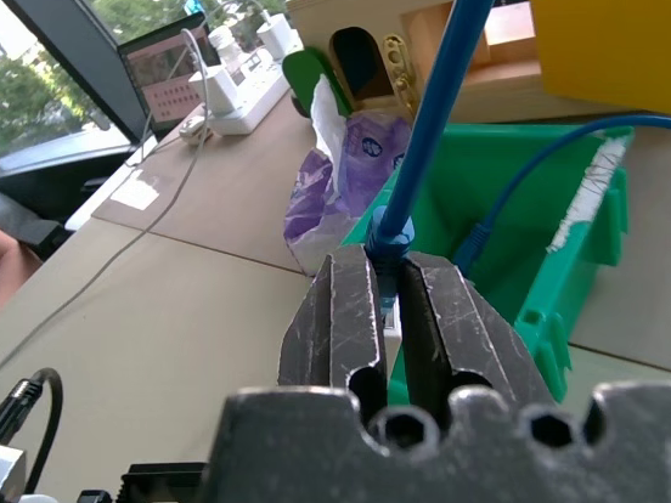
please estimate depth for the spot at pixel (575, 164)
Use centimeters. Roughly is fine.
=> 25cm
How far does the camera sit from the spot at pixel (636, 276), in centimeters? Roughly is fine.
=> 25cm
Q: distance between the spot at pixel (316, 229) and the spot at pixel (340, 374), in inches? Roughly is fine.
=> 11in
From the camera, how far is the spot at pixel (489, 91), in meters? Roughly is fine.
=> 0.36m
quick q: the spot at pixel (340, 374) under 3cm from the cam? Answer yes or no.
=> no
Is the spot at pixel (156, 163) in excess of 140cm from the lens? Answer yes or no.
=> no
